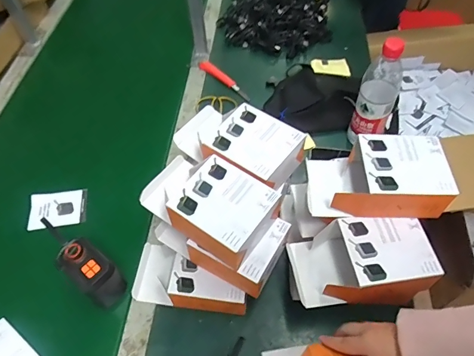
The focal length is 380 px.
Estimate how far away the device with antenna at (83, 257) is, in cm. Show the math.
Endpoints: (40, 220), (124, 294)
Actual span ≈ 17.1 cm
Apparent span = √((124 - 40)² + (294 - 220)²) = 112 px
Distance from the camera = focal length · actual span / apparent span = 380 · 17.1 / 112 = 58.0 cm
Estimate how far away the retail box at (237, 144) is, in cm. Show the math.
Endpoints: (187, 122), (302, 162)
Actual span ≈ 18.3 cm
Apparent span = √((302 - 187)² + (162 - 122)²) = 122 px
Distance from the camera = focal length · actual span / apparent span = 380 · 18.3 / 122 = 57.0 cm
